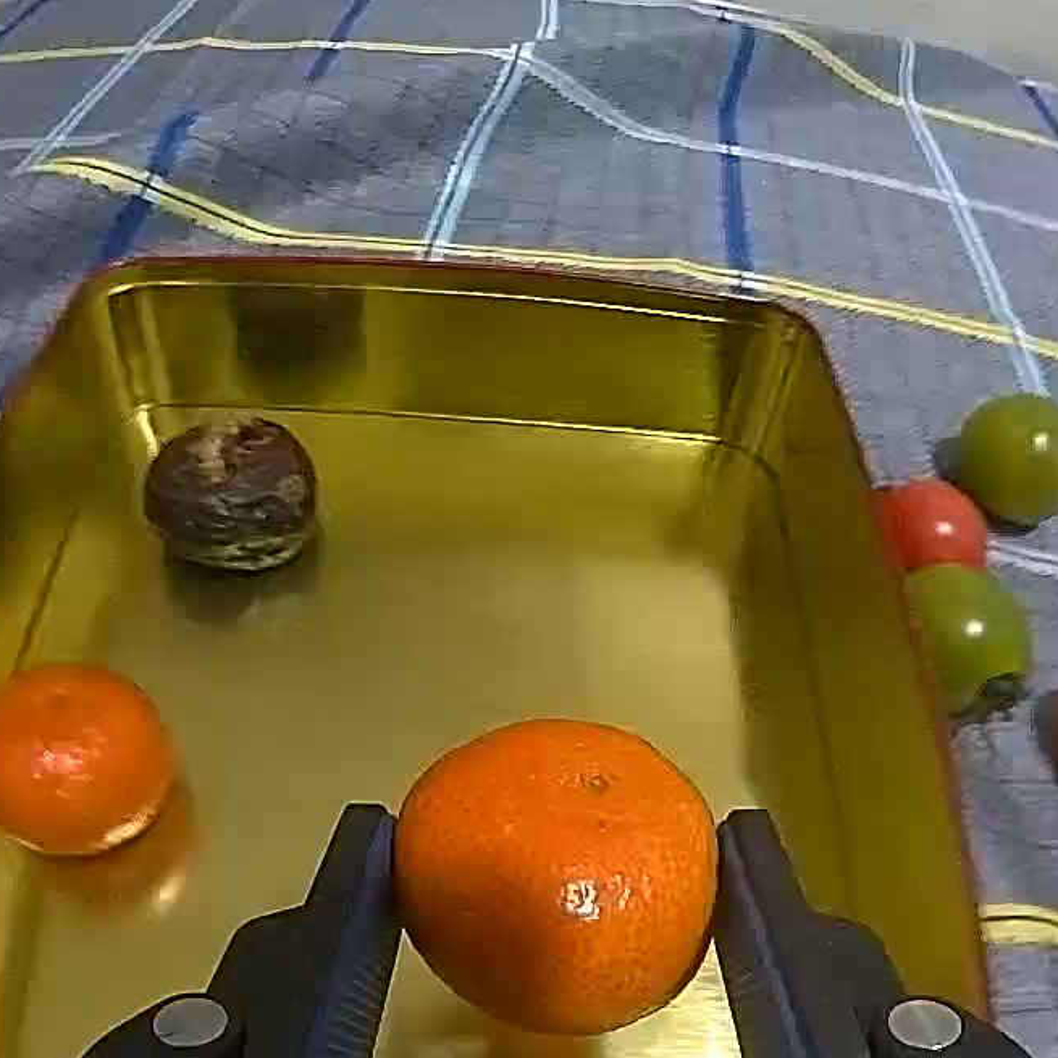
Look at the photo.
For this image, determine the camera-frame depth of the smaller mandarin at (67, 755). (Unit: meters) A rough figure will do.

0.15 m.

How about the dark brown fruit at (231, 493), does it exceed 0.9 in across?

Yep.

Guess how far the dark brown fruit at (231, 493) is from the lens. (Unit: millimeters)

202 mm.

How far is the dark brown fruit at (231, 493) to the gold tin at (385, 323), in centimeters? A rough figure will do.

6 cm.

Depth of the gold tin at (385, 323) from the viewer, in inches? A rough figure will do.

9 in.

